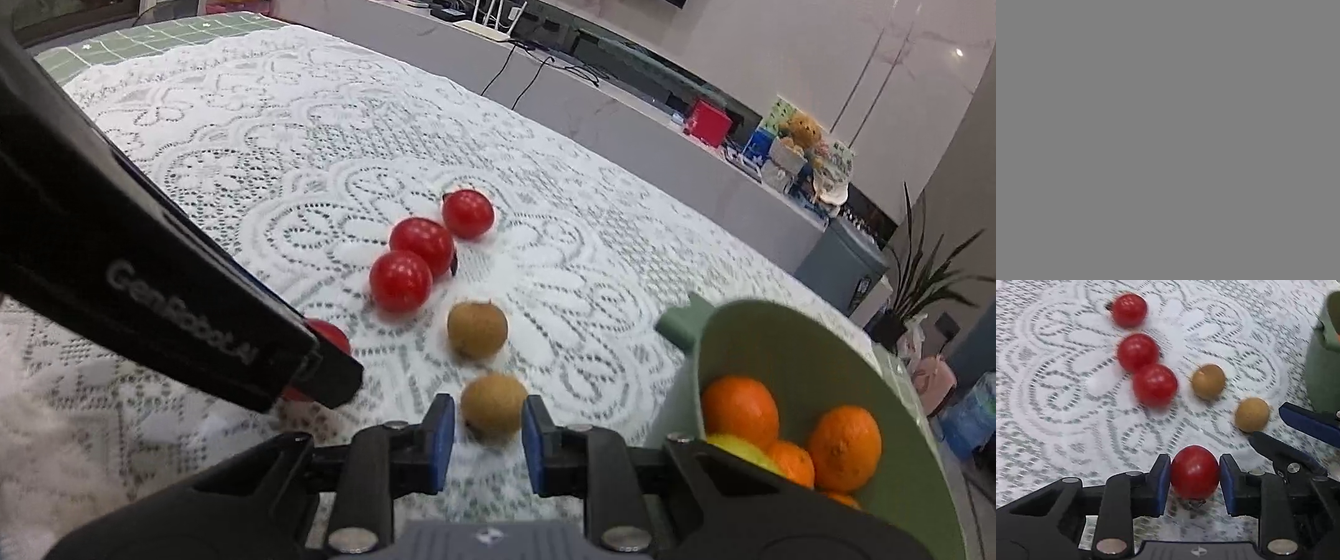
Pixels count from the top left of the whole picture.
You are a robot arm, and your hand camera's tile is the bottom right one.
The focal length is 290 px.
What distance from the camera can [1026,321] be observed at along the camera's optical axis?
22.8 cm

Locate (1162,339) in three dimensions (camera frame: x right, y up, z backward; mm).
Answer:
(-5, 71, -252)

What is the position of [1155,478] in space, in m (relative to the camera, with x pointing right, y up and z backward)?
(-0.005, -0.024, -0.121)

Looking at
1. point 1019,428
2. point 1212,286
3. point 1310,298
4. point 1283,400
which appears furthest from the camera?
point 1310,298

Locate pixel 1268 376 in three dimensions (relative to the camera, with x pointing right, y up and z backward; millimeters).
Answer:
(93, 40, -259)

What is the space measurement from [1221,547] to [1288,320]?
1.097ft

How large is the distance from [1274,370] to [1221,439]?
4.08 inches

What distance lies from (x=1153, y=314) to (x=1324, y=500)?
0.782 ft

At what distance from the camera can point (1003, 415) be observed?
180mm

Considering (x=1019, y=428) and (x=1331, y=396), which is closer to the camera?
(x=1019, y=428)

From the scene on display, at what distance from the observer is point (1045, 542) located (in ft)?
0.202

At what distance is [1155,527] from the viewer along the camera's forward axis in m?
0.166

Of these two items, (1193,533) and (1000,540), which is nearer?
(1000,540)

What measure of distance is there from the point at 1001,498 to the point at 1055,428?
0.060 m

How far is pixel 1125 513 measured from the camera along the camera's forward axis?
81 mm

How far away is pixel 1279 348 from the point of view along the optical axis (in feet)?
0.940

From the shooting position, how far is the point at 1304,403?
251mm

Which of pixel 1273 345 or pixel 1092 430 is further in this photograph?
pixel 1273 345

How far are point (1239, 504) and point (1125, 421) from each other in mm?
116

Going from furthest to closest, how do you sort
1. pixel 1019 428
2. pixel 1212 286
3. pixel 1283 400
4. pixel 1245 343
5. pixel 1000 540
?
pixel 1212 286
pixel 1245 343
pixel 1283 400
pixel 1019 428
pixel 1000 540

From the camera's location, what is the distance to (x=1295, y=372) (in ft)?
0.891

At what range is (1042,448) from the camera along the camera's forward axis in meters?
0.175

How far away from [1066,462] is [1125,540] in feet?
0.395
